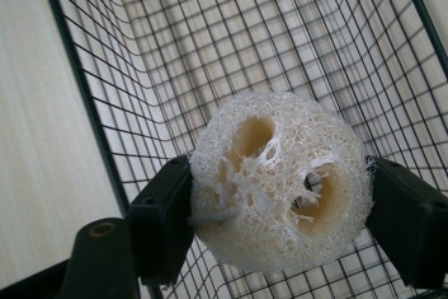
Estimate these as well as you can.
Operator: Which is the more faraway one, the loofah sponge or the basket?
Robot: basket
